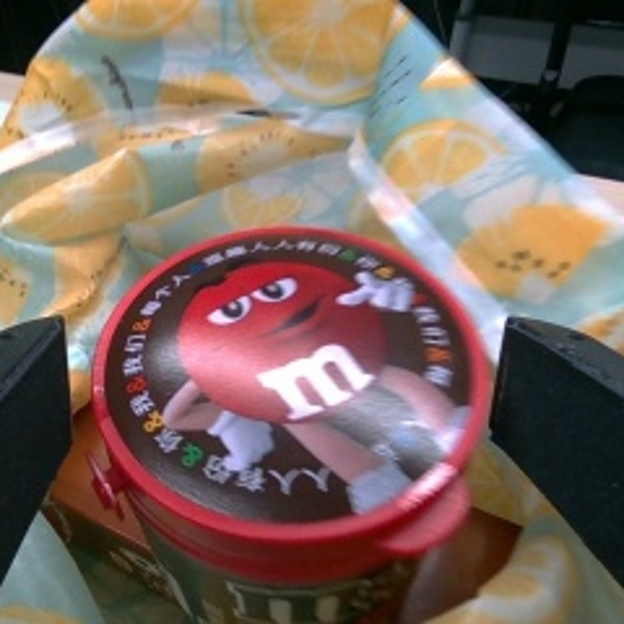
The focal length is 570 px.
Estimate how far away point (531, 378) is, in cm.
8.4
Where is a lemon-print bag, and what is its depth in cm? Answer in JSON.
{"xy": [214, 118], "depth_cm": 18.2}
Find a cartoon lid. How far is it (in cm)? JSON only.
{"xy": [289, 367], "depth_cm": 10.0}
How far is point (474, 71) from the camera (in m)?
1.479
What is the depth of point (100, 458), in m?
0.164
